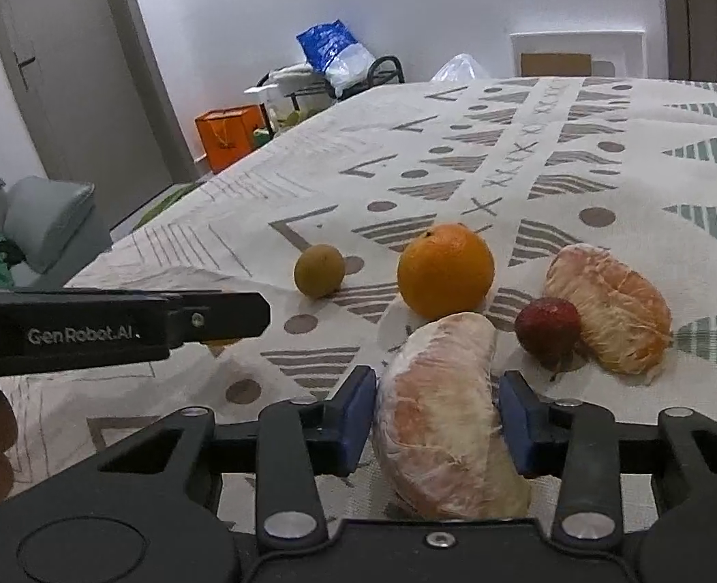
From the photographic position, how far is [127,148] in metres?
2.502

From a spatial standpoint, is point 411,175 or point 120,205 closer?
point 411,175

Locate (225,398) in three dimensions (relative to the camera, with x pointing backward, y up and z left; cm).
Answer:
(-22.0, -4.8, 6.0)

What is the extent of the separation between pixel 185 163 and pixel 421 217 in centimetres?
268.8

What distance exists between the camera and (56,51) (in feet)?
6.585

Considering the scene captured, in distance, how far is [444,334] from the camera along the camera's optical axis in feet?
0.462

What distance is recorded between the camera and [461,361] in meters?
0.129

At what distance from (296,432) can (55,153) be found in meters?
2.644

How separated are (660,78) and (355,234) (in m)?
1.523

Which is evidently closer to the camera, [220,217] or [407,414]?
[407,414]

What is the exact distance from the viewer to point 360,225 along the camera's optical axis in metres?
0.293

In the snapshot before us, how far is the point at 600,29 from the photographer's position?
1.322 metres

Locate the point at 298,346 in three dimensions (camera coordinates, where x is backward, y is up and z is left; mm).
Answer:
(-236, -25, 28)

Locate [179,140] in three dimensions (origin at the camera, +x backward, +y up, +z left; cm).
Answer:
(-262.3, 80.7, 101.6)

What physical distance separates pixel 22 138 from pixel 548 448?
8.370 ft

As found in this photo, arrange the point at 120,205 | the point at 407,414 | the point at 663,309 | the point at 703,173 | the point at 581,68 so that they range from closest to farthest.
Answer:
the point at 407,414 < the point at 663,309 < the point at 703,173 < the point at 581,68 < the point at 120,205

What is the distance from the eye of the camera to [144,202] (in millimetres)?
2666

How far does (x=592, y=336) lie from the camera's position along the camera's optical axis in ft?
0.577

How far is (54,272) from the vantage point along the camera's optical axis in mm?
1384

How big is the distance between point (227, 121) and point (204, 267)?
2271 mm

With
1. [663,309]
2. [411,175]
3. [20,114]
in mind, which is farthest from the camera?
[20,114]

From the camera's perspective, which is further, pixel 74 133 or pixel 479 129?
pixel 74 133

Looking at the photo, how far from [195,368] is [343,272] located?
0.090m
